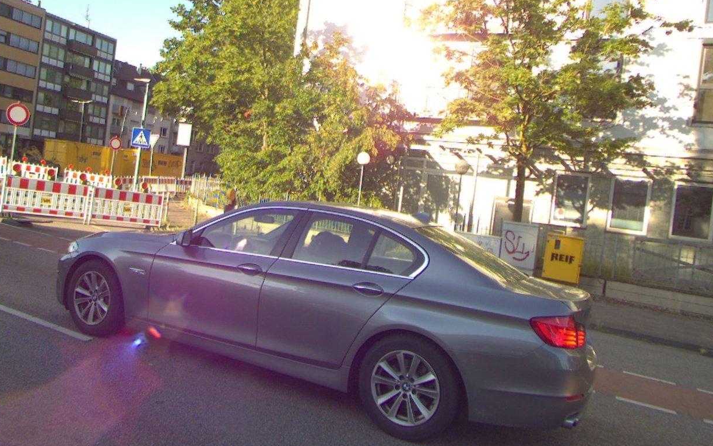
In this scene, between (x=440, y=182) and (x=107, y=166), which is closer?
(x=440, y=182)

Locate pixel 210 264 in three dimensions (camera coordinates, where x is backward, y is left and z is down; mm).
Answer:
(-4560, 1188, 322)

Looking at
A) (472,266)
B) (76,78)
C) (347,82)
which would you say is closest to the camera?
(472,266)

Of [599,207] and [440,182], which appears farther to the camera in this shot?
[440,182]

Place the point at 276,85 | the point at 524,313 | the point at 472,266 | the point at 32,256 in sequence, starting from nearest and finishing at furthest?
the point at 524,313 → the point at 472,266 → the point at 32,256 → the point at 276,85

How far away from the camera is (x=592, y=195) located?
18.6 m

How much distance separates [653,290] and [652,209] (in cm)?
577

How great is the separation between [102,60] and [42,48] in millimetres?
9421

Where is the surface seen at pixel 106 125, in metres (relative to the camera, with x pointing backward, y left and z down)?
(-74.45, 34.05, -12.78)

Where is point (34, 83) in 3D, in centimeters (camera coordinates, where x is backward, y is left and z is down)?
(-6290, 3788, -1577)

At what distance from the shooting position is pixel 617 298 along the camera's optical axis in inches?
526

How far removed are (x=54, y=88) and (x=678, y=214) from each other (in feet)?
224

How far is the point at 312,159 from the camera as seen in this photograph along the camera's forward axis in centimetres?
1730

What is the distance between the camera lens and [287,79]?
18358 millimetres

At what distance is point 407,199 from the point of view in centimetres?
2068

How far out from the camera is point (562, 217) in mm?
19009

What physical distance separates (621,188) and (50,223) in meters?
16.0

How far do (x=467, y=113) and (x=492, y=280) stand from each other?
10.8m

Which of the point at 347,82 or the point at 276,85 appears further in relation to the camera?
the point at 276,85

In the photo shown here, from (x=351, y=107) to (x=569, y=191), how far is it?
7.24 m

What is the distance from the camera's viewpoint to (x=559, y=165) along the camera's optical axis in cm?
1890

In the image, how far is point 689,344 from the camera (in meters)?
10.2

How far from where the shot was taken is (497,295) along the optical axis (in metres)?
3.87
